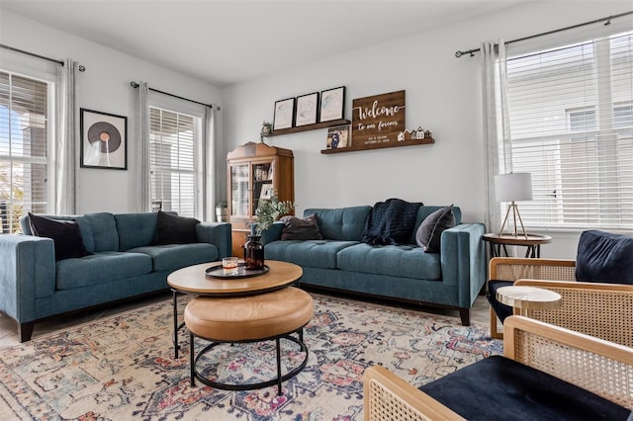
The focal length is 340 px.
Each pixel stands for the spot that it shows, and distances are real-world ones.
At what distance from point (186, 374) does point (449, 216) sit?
7.36 ft

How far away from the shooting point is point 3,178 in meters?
3.28

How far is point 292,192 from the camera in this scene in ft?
15.2

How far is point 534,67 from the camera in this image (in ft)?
10.5

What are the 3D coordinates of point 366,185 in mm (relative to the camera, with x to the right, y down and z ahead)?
(605, -305, 4070)

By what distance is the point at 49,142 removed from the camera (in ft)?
11.7

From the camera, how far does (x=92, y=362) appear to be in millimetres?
1921

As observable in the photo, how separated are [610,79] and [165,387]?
13.2 feet

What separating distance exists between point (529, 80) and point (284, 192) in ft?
9.71

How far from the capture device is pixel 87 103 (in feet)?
12.5

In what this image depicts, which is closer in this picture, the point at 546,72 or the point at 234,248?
the point at 546,72

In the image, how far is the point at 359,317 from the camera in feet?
8.57

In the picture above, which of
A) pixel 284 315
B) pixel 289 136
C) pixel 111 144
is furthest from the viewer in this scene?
pixel 289 136

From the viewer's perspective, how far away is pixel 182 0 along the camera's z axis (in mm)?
3090

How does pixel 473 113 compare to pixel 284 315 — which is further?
pixel 473 113

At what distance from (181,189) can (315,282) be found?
2740 millimetres

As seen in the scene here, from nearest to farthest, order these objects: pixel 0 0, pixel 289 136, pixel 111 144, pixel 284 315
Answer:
pixel 284 315, pixel 0 0, pixel 111 144, pixel 289 136

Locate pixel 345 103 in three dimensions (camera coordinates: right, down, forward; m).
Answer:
(0.37, -1.35, 4.22)

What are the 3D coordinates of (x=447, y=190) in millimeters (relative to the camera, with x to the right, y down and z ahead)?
(1395, -216, 3578)

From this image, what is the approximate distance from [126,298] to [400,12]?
3.69m

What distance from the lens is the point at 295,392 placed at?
5.20 ft

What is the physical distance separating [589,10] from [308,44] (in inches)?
107

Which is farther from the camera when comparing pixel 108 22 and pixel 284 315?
pixel 108 22
